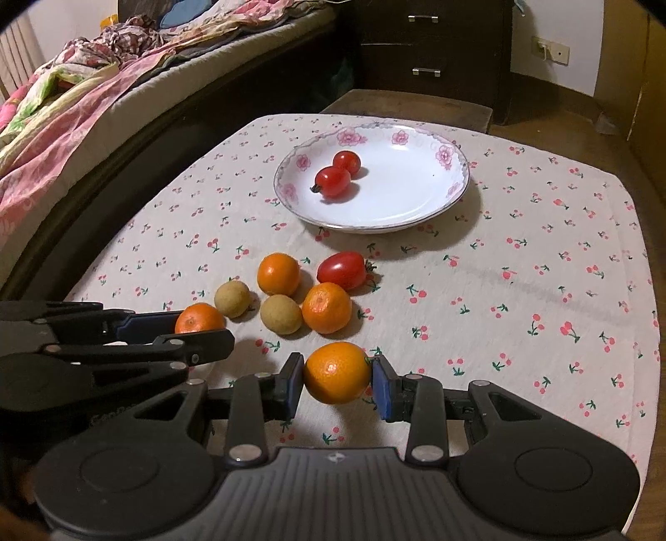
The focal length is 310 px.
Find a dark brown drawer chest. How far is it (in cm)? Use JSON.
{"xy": [436, 48], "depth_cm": 73.3}
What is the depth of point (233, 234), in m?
0.30
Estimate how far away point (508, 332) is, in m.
0.20
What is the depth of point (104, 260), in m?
0.32
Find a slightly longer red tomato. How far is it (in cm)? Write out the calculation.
Location: (343, 269)
Edges: (317, 270), (365, 270)
Apparent span = 365 - 317 = 48 px
True span: about 3.6 cm
Distance from the camera = focal length * true span / apparent span = 310 * 3.6 / 48 = 23.2 cm
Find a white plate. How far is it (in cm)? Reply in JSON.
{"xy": [415, 173], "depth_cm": 30.2}
